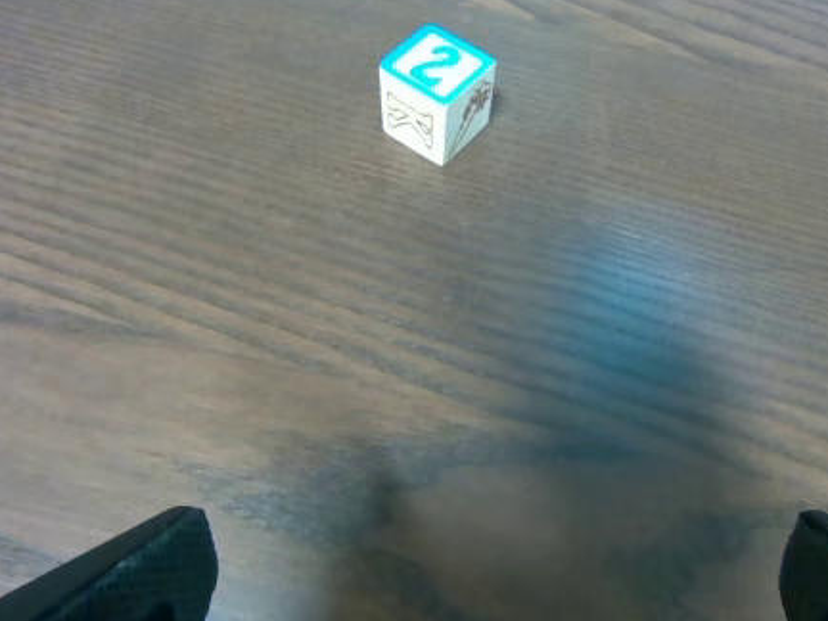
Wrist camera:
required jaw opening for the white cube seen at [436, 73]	4.3cm
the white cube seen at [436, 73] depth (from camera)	20.6cm
